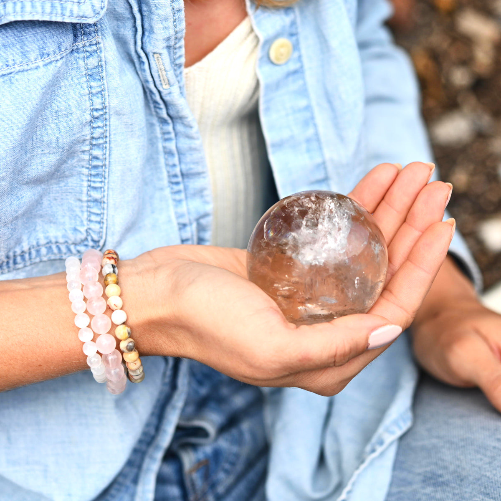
Looking at the crystal ball, how wide is it?
6.9 cm
How long is the rose quartz bracelet near (98,322), as best you can tell?
7.0 cm
